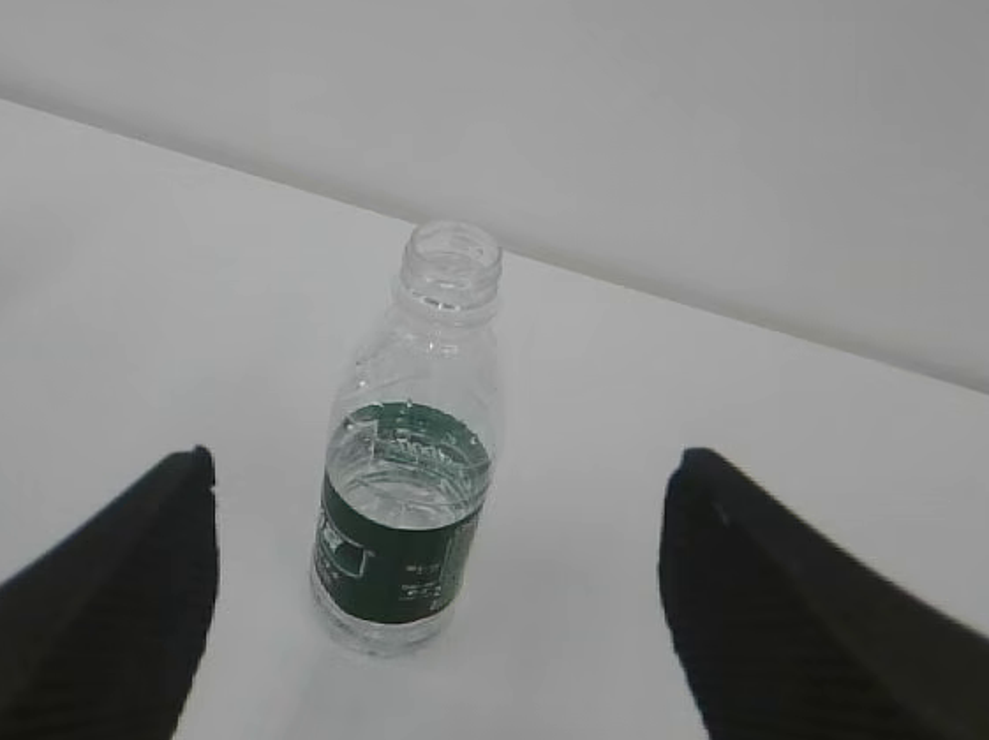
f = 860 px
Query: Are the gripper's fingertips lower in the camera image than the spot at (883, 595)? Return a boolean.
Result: False.
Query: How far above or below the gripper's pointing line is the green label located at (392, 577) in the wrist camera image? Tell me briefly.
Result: 13.7 cm down in the wrist view.
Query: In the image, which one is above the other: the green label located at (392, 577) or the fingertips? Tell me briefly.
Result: In the image, the fingertips are above the green label located at (392, 577).
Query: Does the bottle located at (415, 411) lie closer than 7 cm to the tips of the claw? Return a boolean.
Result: False
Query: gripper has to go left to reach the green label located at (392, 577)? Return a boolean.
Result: True
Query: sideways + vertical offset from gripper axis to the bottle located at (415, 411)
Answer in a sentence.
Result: It's 0.4 cm left and 7.2 cm down in the gripper's frame.
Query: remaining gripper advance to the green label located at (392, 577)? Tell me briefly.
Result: About 13.2 cm, forward only.
